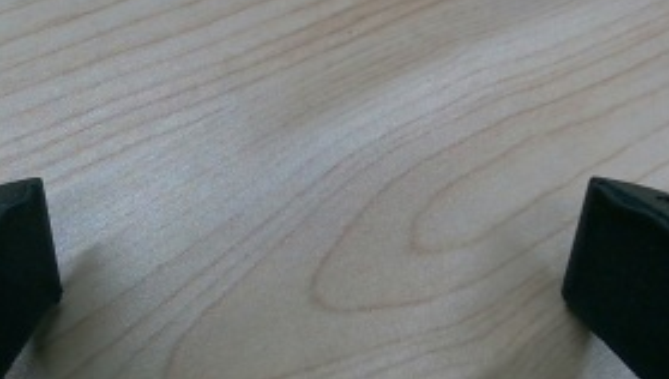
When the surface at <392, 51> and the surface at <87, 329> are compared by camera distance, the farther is the surface at <392, 51>.
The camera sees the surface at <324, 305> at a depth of 11 centimetres.
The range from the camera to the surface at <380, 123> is 13 centimetres.
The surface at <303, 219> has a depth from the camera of 12 centimetres.
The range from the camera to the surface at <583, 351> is 11 centimetres.
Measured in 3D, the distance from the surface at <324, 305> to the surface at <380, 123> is 5 centimetres.
